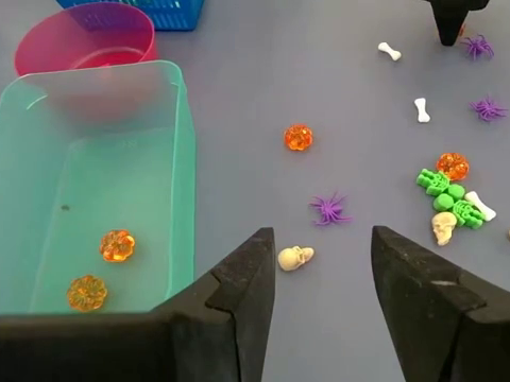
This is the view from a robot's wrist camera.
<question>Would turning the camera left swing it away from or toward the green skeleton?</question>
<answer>away from</answer>
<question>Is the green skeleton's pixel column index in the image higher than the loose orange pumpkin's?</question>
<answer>yes</answer>
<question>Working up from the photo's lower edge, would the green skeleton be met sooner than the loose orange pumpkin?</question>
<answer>yes</answer>
